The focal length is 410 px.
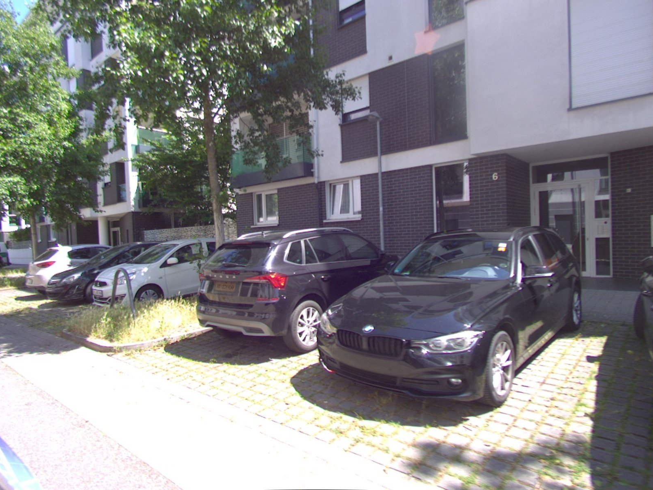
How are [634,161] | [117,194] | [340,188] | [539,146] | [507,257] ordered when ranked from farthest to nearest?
[117,194]
[340,188]
[634,161]
[539,146]
[507,257]

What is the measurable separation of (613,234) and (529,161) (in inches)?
103

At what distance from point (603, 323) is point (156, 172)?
1859cm

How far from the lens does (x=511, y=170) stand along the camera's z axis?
32.2 feet

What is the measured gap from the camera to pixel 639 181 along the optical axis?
374 inches

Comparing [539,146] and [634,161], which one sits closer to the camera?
[539,146]

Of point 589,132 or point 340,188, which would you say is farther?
point 340,188

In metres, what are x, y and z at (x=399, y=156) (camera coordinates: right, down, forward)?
(2.01, -2.35, 11.20)

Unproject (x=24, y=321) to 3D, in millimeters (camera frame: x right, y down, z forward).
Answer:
(-6527, 1602, 8682)

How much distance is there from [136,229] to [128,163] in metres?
4.05

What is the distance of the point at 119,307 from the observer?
7110 mm

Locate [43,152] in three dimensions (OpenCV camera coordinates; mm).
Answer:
(-10157, -3215, 14437)

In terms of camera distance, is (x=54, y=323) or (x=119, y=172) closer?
(x=54, y=323)

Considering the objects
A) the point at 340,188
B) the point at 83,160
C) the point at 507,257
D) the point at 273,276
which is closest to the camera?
the point at 273,276

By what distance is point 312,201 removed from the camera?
524 inches

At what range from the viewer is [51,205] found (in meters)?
14.7

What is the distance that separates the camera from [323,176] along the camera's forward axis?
13.0m

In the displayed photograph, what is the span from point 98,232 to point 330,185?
21.9 meters

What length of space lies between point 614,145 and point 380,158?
5.38 meters

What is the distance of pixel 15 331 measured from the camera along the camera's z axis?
777 centimetres

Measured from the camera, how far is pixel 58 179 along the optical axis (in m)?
18.3

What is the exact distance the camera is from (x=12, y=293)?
47.0ft

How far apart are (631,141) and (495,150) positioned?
2.72 m
